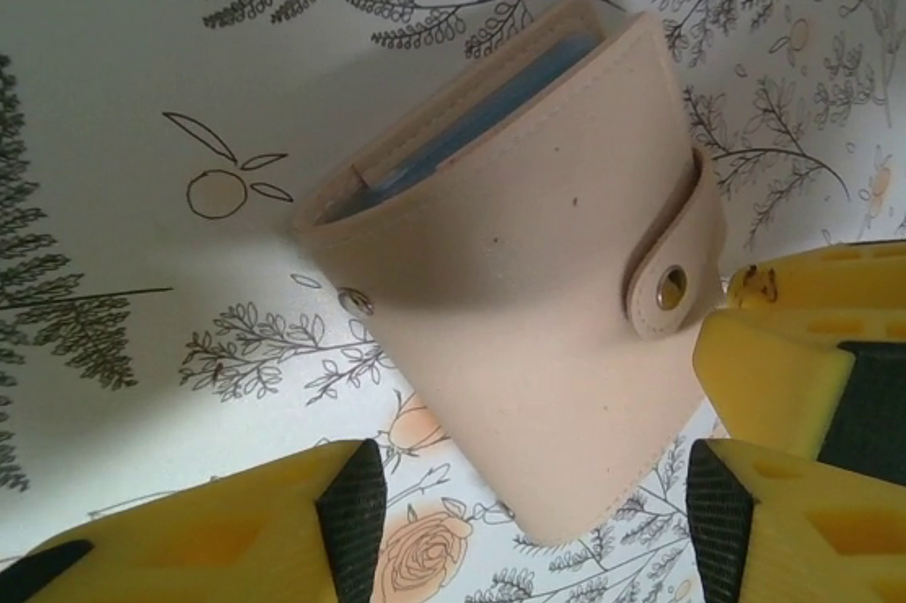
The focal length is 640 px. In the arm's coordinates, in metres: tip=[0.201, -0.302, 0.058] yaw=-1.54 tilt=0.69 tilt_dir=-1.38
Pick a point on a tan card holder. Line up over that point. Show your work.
Tan card holder: at (523, 251)
Going straight down, the gripper lands at: (428, 383)
Error right in the image ≈ 0.016 m
Error up in the image ≈ 0.024 m
Image right, in the arm's axes = (cos(yaw), sin(yaw)) = (cos(-1.54), sin(-1.54)) = (0.031, -1.000)
Image up, in the arm's axes = (-sin(yaw), cos(yaw)) = (1.000, 0.031)
Move = error right × image right + error up × image up = 0.016 × (0.031, -1.000) + 0.024 × (1.000, 0.031) = (0.024, -0.015) m
New position = tip + move = (0.201, -0.302) + (0.024, -0.015) = (0.225, -0.317) m
Length of the move = √(0.024² + (-0.015)²) = 0.028 m
Already lined up (within 0.02 m)? 0.028 ≥ 0.02, so no
